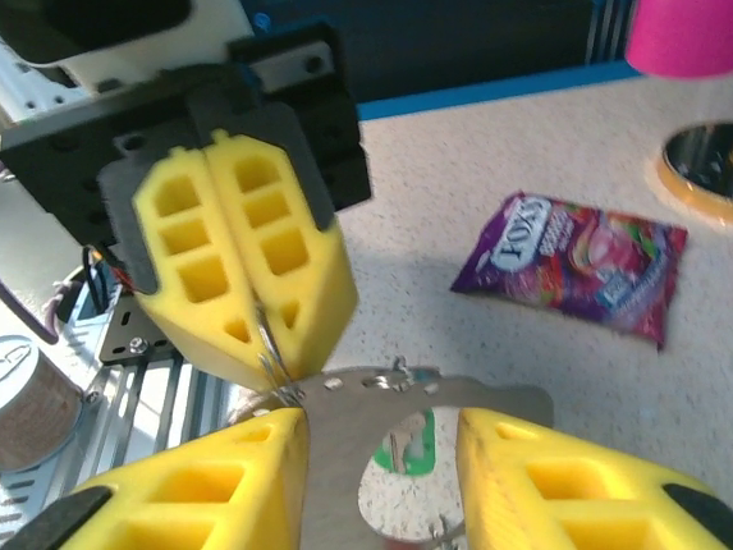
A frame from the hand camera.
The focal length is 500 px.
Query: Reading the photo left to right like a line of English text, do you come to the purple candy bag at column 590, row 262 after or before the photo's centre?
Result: after
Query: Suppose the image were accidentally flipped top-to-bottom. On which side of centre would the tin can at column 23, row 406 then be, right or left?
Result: left
